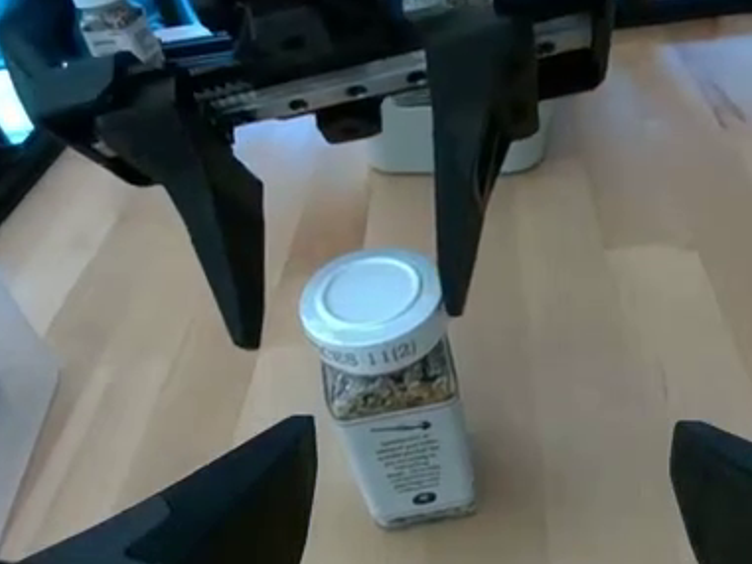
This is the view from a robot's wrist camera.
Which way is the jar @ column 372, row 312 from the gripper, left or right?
Left

